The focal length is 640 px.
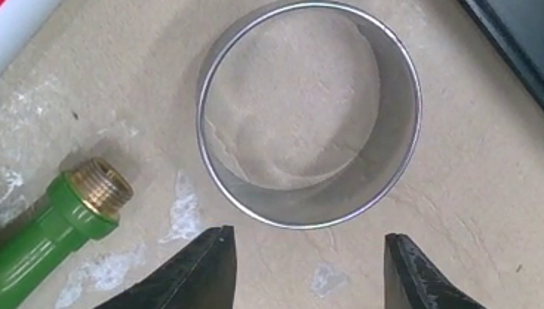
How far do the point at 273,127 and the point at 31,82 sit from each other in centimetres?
8.9

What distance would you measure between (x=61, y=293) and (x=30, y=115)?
7.2 cm

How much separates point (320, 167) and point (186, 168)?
55 mm

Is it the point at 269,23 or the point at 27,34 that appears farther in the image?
the point at 269,23

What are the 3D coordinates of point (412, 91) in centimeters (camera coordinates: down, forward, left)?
(-2.4, 23.4, -5.3)

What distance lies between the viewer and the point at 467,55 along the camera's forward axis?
264mm

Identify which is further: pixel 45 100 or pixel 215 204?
pixel 215 204

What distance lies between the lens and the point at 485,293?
0.30 metres

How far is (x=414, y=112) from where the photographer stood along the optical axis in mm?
236

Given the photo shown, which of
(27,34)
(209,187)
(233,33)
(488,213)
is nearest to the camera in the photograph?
(27,34)

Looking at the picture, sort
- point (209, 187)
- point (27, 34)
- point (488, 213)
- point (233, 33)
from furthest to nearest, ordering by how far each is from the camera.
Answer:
point (488, 213)
point (209, 187)
point (233, 33)
point (27, 34)

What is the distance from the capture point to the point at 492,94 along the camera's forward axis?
0.891 feet

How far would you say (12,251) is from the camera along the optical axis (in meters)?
0.23

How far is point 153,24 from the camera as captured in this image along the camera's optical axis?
0.24 metres

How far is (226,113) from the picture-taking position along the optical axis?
0.25 metres

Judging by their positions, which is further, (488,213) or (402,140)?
(488,213)

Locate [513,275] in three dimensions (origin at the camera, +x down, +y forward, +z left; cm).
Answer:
(5.9, 30.3, -11.9)

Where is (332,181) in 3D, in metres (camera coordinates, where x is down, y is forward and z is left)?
(0.011, 0.266, -0.026)

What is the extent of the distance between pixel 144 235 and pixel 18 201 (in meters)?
0.05

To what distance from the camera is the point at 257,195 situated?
0.845ft

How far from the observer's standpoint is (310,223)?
0.803 feet

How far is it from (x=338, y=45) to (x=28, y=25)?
11.2 centimetres
